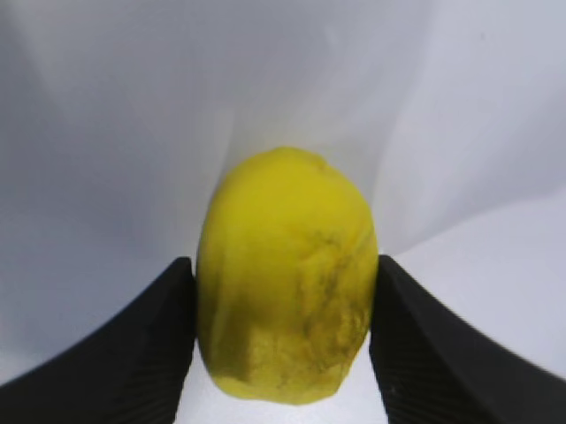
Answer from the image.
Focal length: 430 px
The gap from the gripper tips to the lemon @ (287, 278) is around 25 mm.
